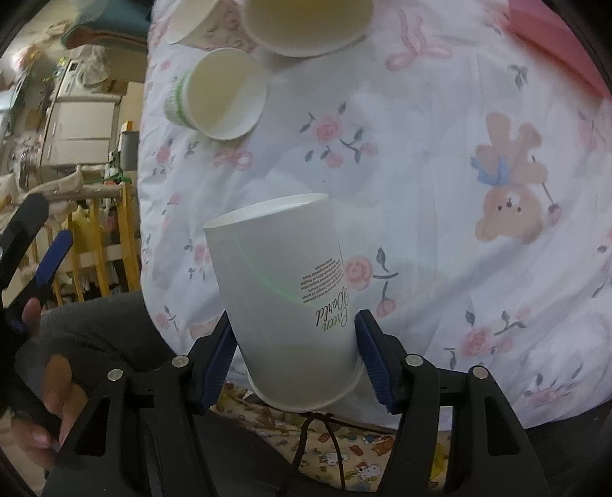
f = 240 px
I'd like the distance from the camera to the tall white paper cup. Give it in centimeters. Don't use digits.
eight centimetres
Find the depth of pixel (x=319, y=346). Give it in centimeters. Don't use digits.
nine centimetres
